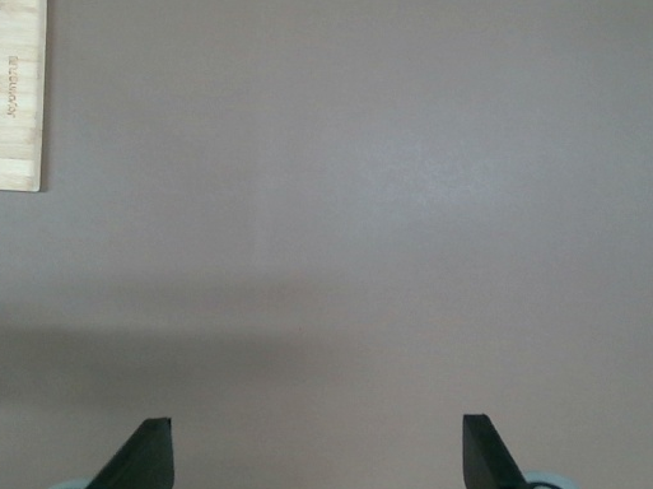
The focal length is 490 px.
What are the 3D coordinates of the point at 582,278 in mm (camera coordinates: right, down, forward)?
(313, 41, 586)

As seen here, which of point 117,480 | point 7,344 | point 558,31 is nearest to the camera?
point 117,480

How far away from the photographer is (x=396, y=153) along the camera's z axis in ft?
1.925

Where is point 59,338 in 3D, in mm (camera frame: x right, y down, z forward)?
(-325, 114, 612)

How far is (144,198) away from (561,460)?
23.89 inches

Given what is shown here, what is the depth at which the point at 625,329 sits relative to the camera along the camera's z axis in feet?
1.926

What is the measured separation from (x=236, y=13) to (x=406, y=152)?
0.260 m

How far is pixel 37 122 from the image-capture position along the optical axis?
1.937 ft

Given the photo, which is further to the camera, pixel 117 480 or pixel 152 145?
pixel 152 145

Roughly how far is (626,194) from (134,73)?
61.0 centimetres

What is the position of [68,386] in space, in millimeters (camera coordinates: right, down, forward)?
(-316, 174, 615)

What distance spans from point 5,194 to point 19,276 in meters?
0.101

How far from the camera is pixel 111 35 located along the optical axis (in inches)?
23.28

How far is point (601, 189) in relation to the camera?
0.579 meters

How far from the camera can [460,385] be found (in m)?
0.598

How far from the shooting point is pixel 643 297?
584 millimetres

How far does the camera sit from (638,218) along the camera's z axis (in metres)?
0.579

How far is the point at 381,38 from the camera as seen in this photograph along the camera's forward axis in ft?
1.904

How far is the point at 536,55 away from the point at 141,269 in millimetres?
539

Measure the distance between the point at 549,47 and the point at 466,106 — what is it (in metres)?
0.122

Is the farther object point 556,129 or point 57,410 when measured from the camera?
point 57,410

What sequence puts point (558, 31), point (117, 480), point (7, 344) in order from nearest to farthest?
point (117, 480) → point (558, 31) → point (7, 344)

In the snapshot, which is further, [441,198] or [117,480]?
[441,198]
